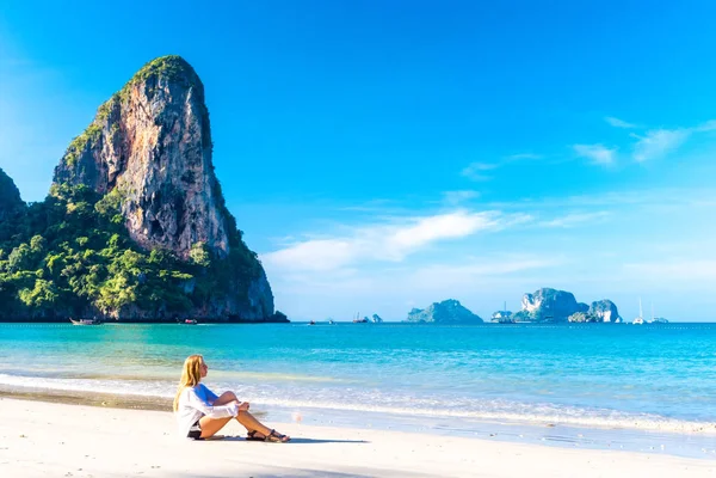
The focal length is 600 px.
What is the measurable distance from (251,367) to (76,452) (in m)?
19.7

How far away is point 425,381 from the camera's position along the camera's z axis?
22047 mm

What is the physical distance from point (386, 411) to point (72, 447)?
25.2 feet

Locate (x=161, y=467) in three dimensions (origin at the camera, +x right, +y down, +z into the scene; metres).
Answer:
(-2.49, 2.89, 7.61)

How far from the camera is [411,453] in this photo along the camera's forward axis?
8.92 m

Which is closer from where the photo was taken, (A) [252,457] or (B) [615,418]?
(A) [252,457]

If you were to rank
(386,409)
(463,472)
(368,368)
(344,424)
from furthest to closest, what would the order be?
(368,368)
(386,409)
(344,424)
(463,472)

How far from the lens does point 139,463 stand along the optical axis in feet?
25.8

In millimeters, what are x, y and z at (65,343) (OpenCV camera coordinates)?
(-22345, 7964, 45812)

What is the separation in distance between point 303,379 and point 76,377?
8.18 m

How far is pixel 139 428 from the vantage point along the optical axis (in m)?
10.8

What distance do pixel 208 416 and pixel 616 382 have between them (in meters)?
18.1

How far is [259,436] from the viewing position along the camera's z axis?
31.7ft

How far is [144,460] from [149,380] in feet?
45.9

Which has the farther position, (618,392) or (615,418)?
(618,392)

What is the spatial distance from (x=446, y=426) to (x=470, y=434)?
1160mm

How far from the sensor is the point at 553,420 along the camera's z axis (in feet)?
44.6

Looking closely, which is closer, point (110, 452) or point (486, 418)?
point (110, 452)

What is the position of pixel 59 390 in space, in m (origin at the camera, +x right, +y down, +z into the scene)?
(-8.93, 4.51, 17.94)

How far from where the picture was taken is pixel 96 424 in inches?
436

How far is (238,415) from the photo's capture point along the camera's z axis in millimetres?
9422

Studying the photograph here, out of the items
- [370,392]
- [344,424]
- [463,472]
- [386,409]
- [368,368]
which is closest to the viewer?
[463,472]

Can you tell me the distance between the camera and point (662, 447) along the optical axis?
10.2 m
